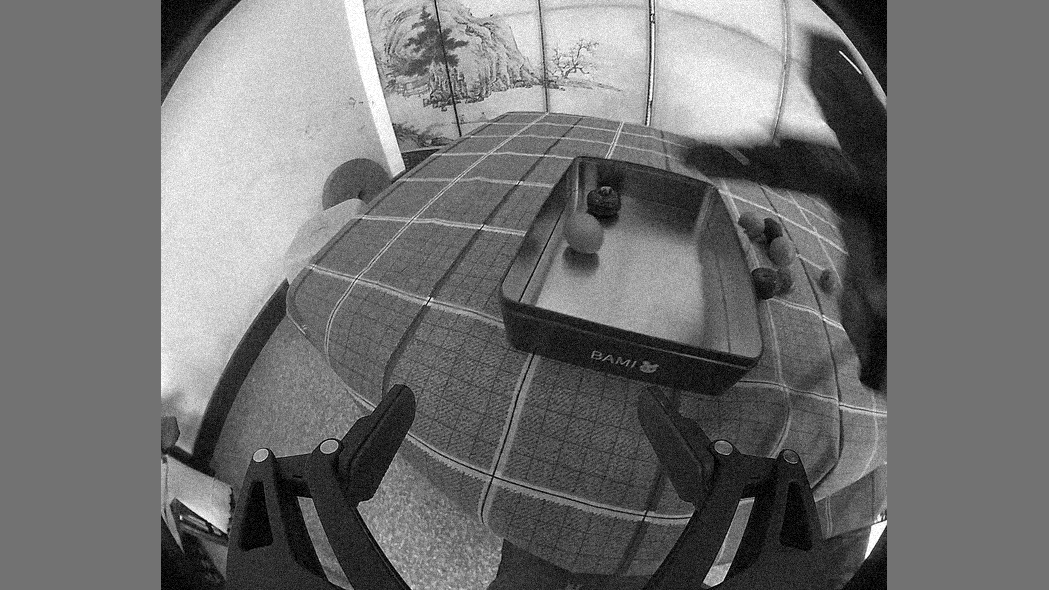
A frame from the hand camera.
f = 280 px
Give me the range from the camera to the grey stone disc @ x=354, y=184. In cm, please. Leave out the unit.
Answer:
124.5
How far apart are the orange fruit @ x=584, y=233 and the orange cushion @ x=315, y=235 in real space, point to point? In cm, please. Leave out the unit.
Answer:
82.8
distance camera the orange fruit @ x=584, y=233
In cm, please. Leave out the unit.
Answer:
23.8
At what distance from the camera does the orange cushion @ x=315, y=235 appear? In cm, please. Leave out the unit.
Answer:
66.0
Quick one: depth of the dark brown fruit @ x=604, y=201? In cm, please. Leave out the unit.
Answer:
27.5
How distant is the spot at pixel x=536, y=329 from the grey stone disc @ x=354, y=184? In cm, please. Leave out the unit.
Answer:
161.3
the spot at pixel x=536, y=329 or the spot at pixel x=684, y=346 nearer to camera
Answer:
spot at pixel x=684, y=346
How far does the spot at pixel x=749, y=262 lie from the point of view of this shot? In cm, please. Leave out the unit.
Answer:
23.3
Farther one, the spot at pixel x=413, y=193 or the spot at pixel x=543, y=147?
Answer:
spot at pixel x=543, y=147
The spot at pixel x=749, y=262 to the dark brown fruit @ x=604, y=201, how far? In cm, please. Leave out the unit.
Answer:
18.2
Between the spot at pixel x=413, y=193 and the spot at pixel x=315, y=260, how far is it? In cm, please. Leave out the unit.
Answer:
17.6
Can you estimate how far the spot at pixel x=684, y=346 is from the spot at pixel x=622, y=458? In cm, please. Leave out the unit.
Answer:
7.7
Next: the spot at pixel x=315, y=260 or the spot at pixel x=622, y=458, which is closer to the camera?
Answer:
spot at pixel x=622, y=458
